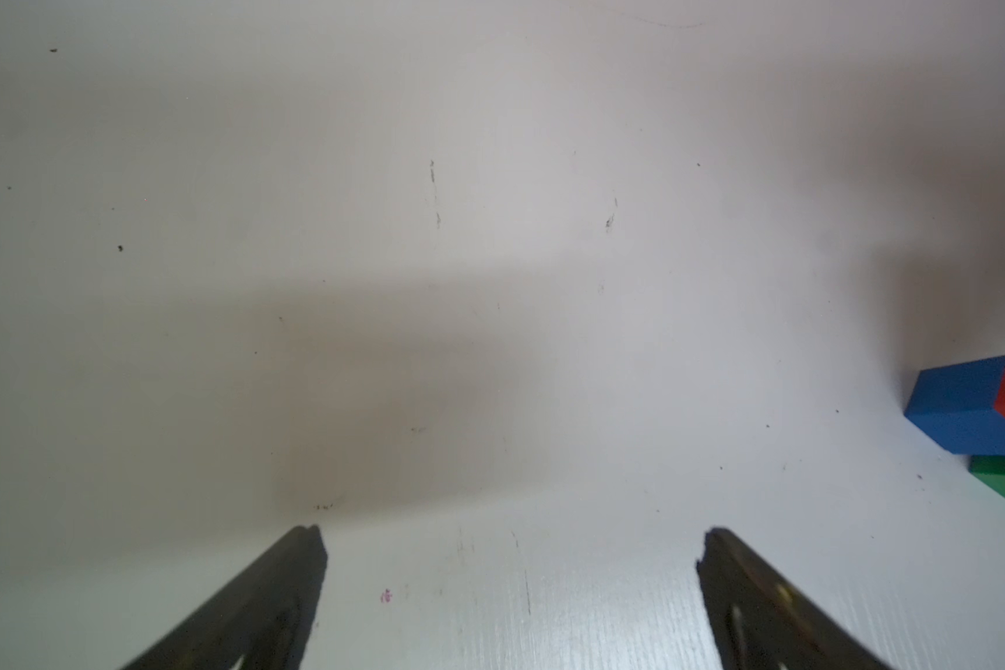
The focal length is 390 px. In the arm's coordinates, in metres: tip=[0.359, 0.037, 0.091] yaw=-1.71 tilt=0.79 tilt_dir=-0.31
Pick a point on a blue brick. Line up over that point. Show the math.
Blue brick: pixel (951, 413)
Spot straight below the gripper: (481, 507)
Offset right in the picture ≈ 0.239 m
Offset up in the picture ≈ 0.039 m
Picture right, in the arm's axes = (cos(yaw), sin(yaw)) = (cos(-1.71), sin(-1.71)) = (-0.139, -0.990)
Picture up, in the arm's axes = (-sin(yaw), cos(yaw)) = (0.990, -0.139)
Move = offset right × picture right + offset up × picture up = 0.239 × (-0.139, -0.990) + 0.039 × (0.990, -0.139) = (0.005, -0.242) m
Goal = tip + move = (0.359, 0.037) + (0.005, -0.242) = (0.364, -0.205) m
Length of the move = √(0.005² + (-0.242)²) = 0.242 m
Lined up before moving (within 0.02 m)? 0.242 ≥ 0.02, so no
